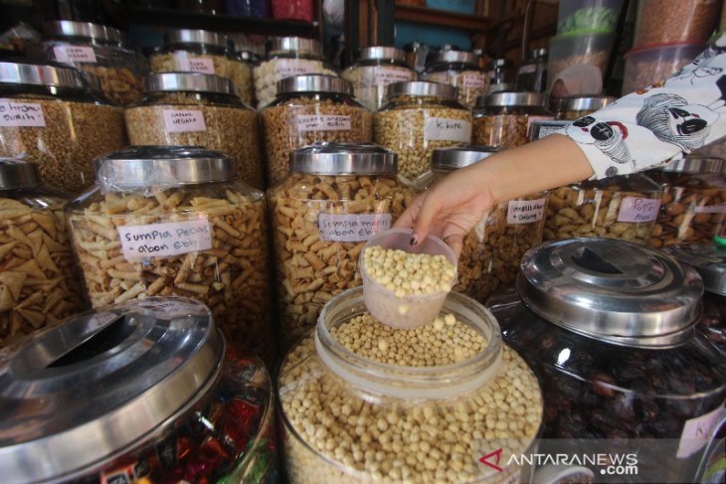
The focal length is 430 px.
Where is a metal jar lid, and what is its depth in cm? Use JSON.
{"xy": [612, 290], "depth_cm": 36.7}
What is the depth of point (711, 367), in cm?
37.3
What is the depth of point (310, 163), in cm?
45.3
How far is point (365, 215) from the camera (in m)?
0.451
